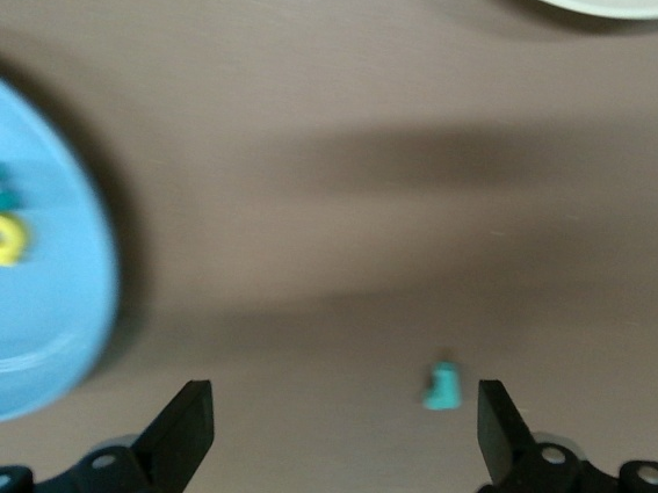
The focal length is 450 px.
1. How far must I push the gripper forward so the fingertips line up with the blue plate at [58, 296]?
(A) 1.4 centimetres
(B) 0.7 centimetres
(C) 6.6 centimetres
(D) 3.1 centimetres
C
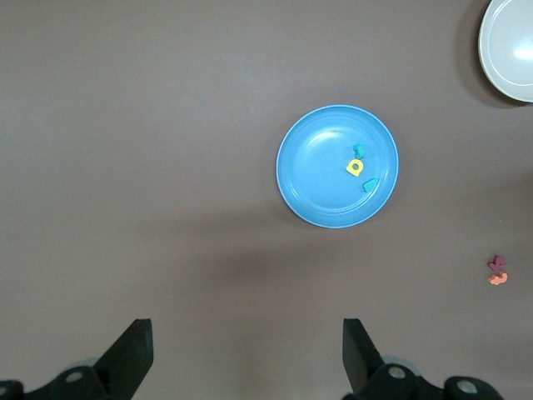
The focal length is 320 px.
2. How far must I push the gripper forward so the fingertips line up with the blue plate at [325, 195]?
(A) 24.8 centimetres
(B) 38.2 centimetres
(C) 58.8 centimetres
B
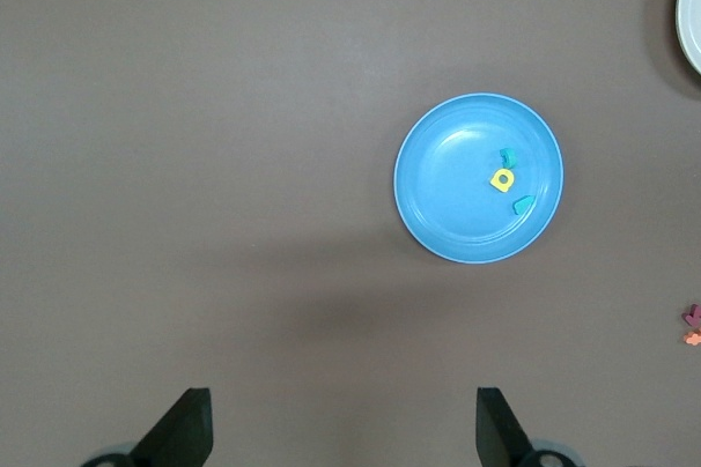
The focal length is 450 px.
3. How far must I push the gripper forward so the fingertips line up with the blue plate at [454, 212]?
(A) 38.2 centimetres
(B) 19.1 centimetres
A
